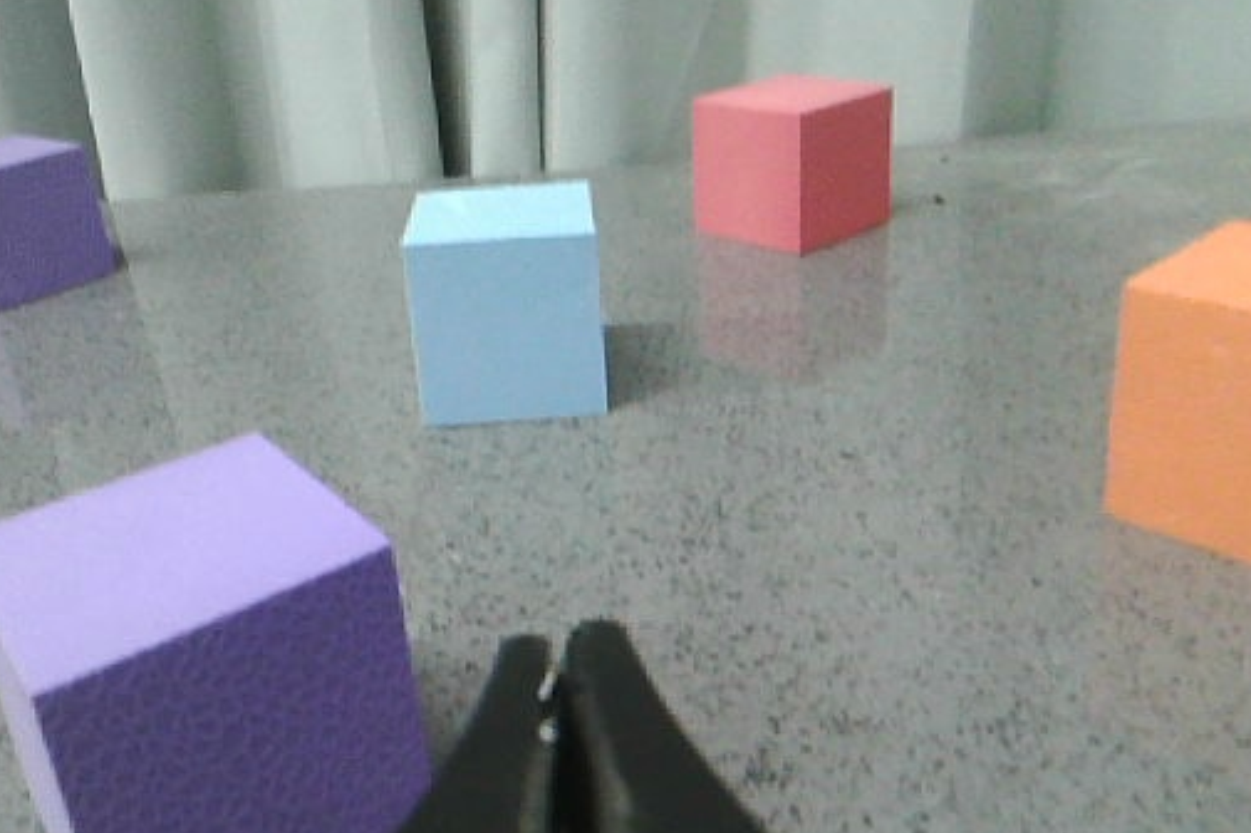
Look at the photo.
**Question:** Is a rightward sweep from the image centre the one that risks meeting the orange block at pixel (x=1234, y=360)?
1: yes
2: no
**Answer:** 1

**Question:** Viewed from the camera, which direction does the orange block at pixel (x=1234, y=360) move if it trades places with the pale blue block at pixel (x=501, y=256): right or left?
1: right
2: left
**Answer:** 2

